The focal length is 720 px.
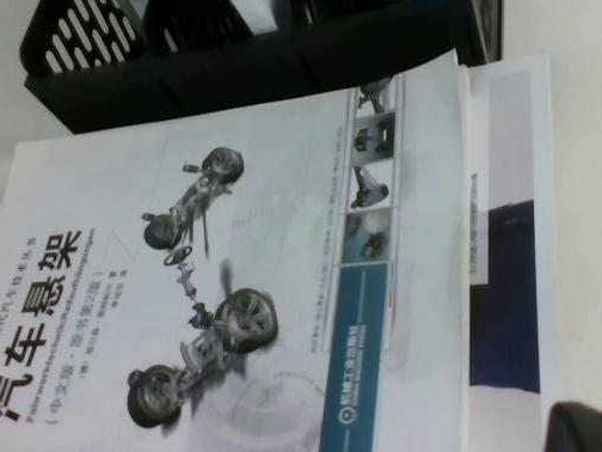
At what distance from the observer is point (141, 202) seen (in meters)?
0.374

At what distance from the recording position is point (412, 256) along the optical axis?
297 millimetres

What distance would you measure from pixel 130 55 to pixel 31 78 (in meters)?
0.102

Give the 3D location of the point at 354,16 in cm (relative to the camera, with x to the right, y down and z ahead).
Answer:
(2.5, -9.7, 34.0)

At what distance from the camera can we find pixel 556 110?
15.11 inches

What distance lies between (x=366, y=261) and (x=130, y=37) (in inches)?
11.22

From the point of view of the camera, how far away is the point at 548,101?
33.2cm

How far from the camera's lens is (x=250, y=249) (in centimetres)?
33.1

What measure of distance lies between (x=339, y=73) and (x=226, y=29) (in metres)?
0.117

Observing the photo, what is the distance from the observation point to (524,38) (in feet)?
1.362

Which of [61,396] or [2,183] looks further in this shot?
[2,183]

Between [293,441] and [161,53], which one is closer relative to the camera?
[293,441]

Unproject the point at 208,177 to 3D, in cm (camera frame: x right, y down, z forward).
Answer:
(-4.6, -2.4, 36.6)

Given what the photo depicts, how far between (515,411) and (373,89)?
0.165 meters

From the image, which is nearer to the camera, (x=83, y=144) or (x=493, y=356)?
(x=493, y=356)

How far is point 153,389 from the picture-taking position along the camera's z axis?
1.011ft

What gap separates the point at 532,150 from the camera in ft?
1.056

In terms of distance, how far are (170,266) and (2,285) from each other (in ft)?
0.329

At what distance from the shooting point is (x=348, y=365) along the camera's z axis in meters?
0.282

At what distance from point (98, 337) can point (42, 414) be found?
41 millimetres

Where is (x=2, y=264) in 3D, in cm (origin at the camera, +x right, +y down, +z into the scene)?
(-15.8, 2.1, 38.9)
